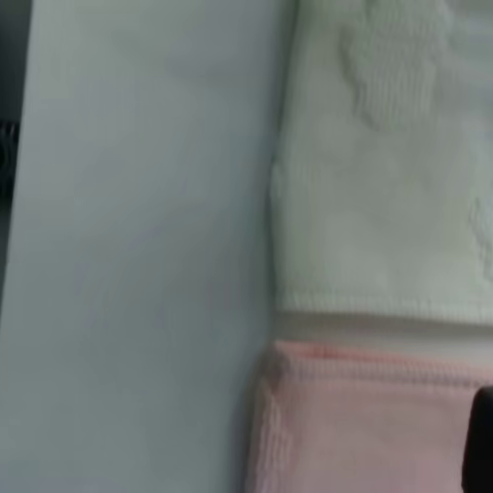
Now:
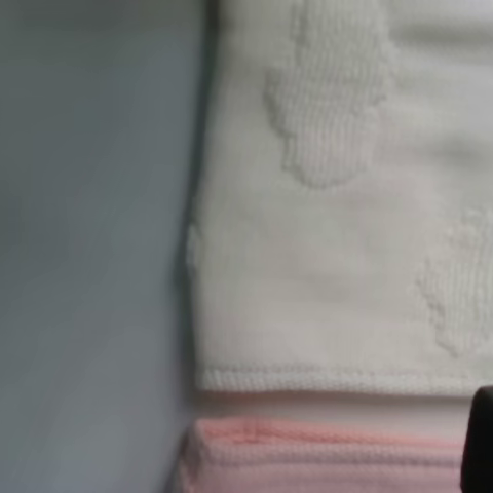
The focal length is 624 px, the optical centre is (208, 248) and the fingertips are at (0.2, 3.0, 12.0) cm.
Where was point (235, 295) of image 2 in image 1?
[312, 226]
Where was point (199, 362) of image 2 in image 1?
[280, 286]
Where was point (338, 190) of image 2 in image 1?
[400, 133]
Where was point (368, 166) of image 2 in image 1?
[426, 114]
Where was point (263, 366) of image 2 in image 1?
[335, 291]
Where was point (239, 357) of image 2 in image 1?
[315, 283]
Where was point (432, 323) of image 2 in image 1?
[481, 257]
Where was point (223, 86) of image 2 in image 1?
[304, 41]
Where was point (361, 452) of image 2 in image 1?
[419, 373]
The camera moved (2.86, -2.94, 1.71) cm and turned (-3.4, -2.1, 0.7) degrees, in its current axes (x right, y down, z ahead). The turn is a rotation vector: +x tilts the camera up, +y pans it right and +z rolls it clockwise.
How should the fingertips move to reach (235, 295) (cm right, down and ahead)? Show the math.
In image 1: (312, 226)
Lens distortion: small
With the camera's turn undone = (312, 226) rotated by (3.4, 2.1, -0.7) degrees = (336, 187)
Shift in y = 187 − 295 = -108 px
Pixels from centre = 187 − 248 = -61 px
Depth = (focal length × move down − pixels from centre × move ahead) ÷ shift = (624 × (-2.94) − (-61) × 1.71) ÷ (-108) = (-1834.56 − (-104.31)) ÷ (-108) = -1730.25 ÷ (-108) = 16.0 cm
Right of the camera = (x − centre x) × depth ÷ focal length = (235 − 208) × 16.0 ÷ 624 = 0.7 cm
Down from the camera = (y − centre y) × depth ÷ focal length = (295 − 248) × 16.0 ÷ 624 = 1.2 cm
From the fingertips = (right, down, depth) − fingertips = (0.7, 1.2, 16.0) − (0.2, 3.0, 12.0) = (0.5, -1.8, 4.0) cm
Would closing now pinch that exact spot? no
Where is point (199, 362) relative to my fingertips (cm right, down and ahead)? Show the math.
In image 1: (280, 286)
Lens distortion: small
With the camera's turn undone = (280, 286) rotated by (3.4, 2.1, -0.7) degrees = (303, 248)
Shift in y = 248 − 362 = -114 px
Pixels from centre = 248 − 248 = 0 px
Depth = (focal length × move down − pixels from centre × move ahead) ÷ shift = (624 × (-2.94) − 0 × 1.71) ÷ (-114) = (-1834.56 − 0) ÷ (-114) = -1834.56 ÷ (-114) = 16.1 cm
Right of the camera = (x − centre x) × depth ÷ focal length = (199 − 208) × 16.1 ÷ 624 = -0.2 cm
Down from the camera = (y − centre y) × depth ÷ focal length = (362 − 248) × 16.1 ÷ 624 = 2.9 cm
From the fingertips = (right, down, depth) − fingertips = (-0.2, 2.9, 16.1) − (0.2, 3.0, 12.0) = (-0.4, -0.1, 4.1) cm
Would closing now pinch that exact spot? no
